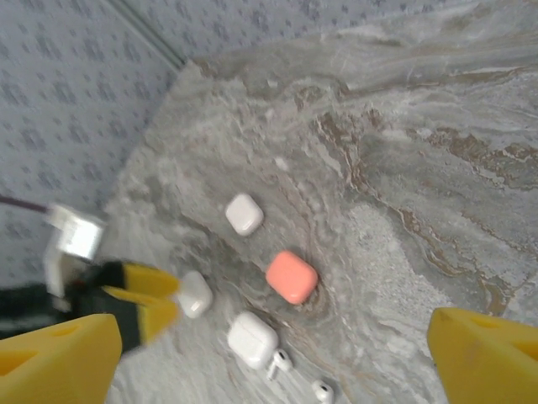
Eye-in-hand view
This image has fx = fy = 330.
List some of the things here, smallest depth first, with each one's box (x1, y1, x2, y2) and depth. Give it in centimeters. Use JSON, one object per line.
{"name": "white wireless earbud", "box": [266, 348, 293, 380], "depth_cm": 32.6}
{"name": "white earbud case", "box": [228, 311, 278, 369], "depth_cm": 34.6}

